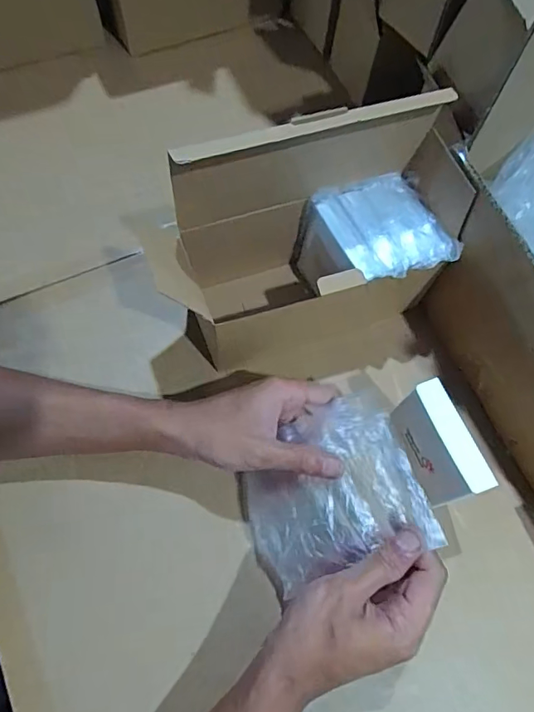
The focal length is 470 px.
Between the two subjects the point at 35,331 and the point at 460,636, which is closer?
the point at 460,636

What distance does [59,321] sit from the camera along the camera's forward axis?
0.447m

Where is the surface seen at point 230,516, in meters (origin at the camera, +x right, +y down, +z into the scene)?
(-0.030, 0.132, 0.392)

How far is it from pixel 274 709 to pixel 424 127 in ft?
1.370

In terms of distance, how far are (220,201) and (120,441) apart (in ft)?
0.657

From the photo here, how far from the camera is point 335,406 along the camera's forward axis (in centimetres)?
36.2

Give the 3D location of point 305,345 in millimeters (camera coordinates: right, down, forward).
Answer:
(37, -10, 458)

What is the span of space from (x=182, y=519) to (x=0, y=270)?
300mm

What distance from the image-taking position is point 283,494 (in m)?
0.357

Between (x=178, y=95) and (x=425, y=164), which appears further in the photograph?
(x=178, y=95)

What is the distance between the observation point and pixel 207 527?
38.9cm

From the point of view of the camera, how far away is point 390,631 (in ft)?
0.939

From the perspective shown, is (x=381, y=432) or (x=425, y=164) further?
(x=425, y=164)

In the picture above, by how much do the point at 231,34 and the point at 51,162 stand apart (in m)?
0.294

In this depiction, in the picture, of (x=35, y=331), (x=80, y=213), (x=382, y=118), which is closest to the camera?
(x=382, y=118)

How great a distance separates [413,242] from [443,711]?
360mm

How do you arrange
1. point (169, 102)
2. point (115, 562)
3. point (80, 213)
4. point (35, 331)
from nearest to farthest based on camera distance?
point (115, 562) < point (35, 331) < point (80, 213) < point (169, 102)

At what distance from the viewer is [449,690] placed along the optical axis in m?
0.355

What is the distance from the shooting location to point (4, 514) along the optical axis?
0.382 meters

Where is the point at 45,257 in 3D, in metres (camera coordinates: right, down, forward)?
(-0.223, -0.099, 0.477)

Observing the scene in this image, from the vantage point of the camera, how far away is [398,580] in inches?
12.03

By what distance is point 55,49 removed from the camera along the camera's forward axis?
569 millimetres

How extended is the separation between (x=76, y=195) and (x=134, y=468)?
11.85 inches
